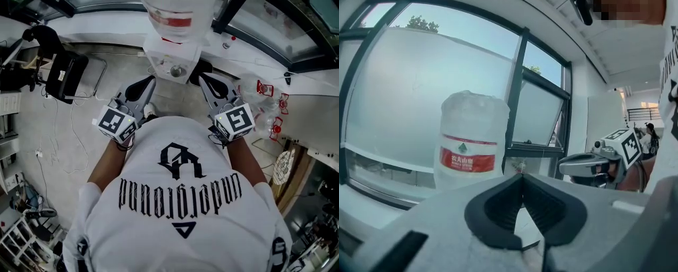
* **shallower of the surface at (550, 118) and the surface at (461, 57):** surface at (461, 57)
* **shallower of the surface at (490, 146) and the surface at (602, 81):** surface at (490, 146)
* **shallower of the surface at (482, 174) and the surface at (584, 180):** surface at (584, 180)
* **depth to the surface at (516, 113) (centimetres):** 107.3
* **the surface at (550, 118) / the surface at (482, 174) distance (centimetres):** 124.1
